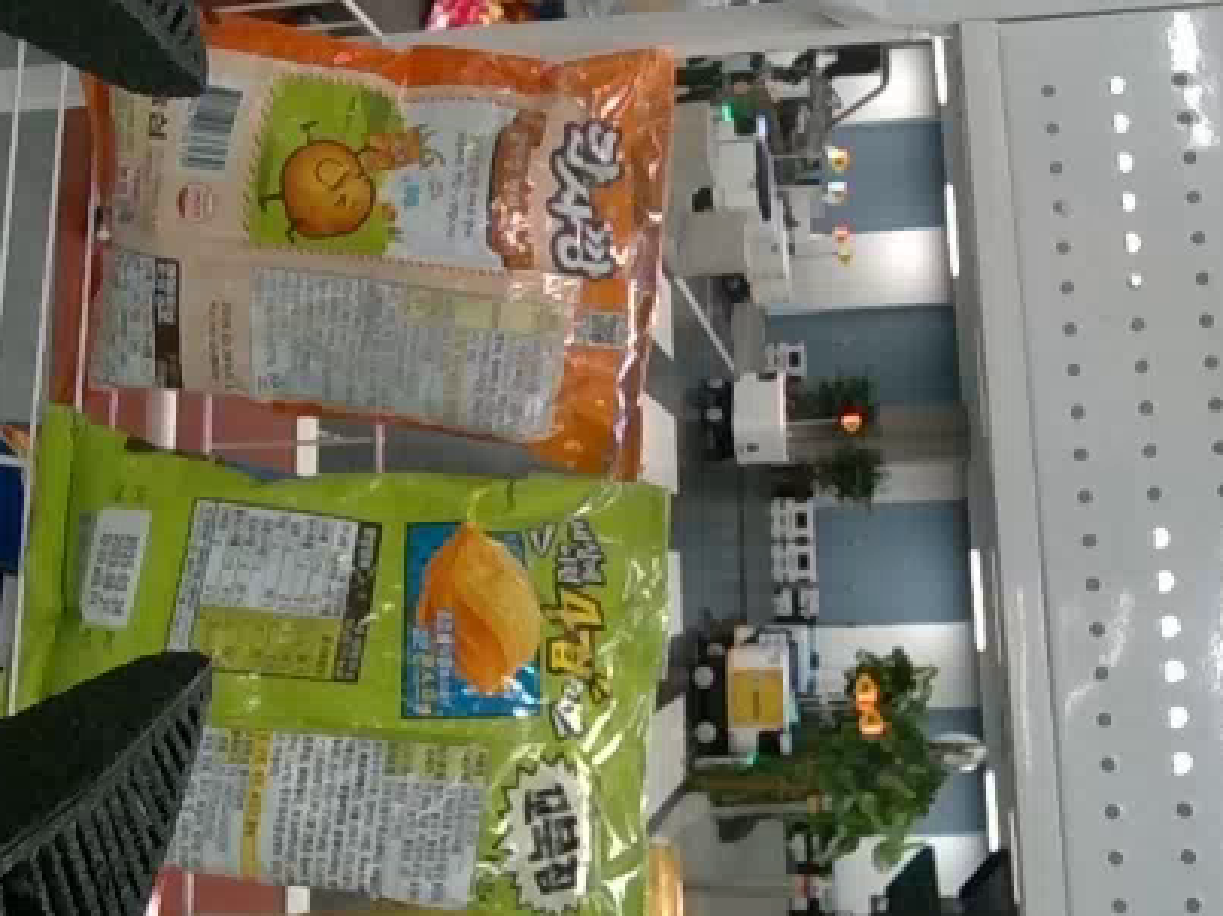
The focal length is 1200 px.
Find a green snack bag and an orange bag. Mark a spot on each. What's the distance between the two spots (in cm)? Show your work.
Green snack bag: at (435, 647), depth: about 42.5 cm
Orange bag: at (362, 232), depth: about 42.7 cm
Difference across the image: about 15.1 cm
Depth difference = 42.7 - 42.5 = 0.2 cm
Straight-line distance = sqrt(difference across the image^2 + depth difference^2) = sqrt(15.1^2 + 0.2^2) = 15.1 cm
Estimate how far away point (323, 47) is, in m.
0.448
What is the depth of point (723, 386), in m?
8.012
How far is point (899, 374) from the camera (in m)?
8.175
